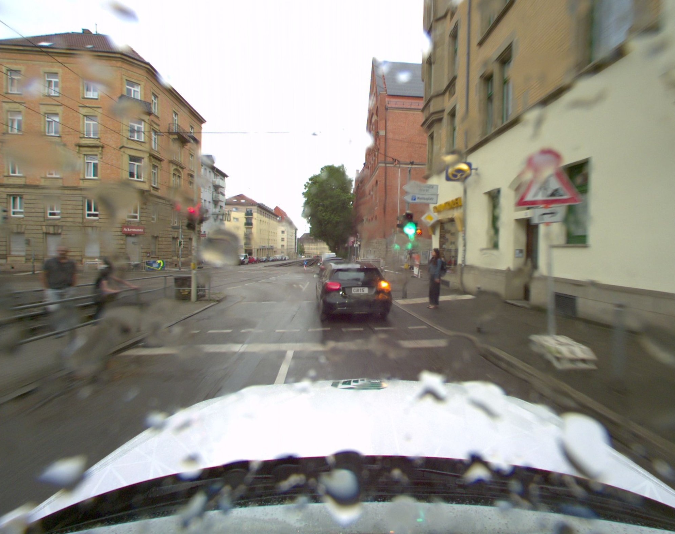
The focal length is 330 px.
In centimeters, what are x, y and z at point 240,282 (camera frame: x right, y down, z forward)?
(-587, 89, 2058)

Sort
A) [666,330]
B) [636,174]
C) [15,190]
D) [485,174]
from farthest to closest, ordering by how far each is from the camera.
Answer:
[15,190] → [485,174] → [636,174] → [666,330]

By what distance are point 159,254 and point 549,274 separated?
36.9m

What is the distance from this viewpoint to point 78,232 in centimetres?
3119

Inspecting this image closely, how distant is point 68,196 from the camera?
1219 inches

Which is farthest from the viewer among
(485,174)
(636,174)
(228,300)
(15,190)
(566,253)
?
(15,190)

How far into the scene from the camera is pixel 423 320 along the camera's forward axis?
7831 millimetres

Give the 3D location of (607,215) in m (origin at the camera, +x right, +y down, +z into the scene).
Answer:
(5.02, -0.93, 5.83)

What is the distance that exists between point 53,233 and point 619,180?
40001 mm

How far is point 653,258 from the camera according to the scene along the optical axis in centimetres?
500

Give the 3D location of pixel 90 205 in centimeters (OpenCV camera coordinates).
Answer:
(-2471, -616, 3431)

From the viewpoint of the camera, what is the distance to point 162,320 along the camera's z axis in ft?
27.1

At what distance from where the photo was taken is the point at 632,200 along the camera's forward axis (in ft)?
17.5

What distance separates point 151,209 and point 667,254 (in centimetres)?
3830

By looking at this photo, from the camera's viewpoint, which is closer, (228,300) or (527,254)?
(527,254)

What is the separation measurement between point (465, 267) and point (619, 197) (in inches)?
257

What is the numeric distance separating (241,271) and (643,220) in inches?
1199

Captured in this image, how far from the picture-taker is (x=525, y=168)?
8.33 metres

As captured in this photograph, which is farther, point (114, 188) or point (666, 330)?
point (114, 188)

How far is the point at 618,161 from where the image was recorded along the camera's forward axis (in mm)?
5567

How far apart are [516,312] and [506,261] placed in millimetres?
2144

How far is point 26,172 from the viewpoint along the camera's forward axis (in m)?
30.8
